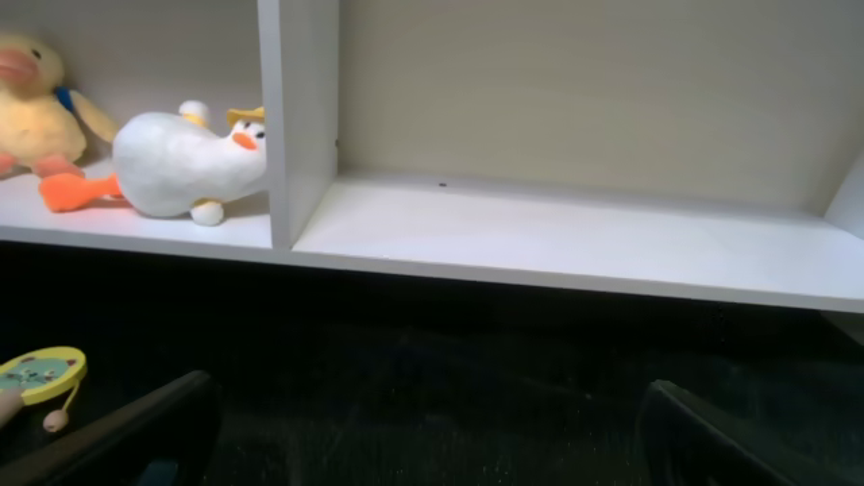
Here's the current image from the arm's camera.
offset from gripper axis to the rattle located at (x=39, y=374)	left by 25.4 cm and down by 13.2 cm
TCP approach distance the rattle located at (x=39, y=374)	13.2 cm
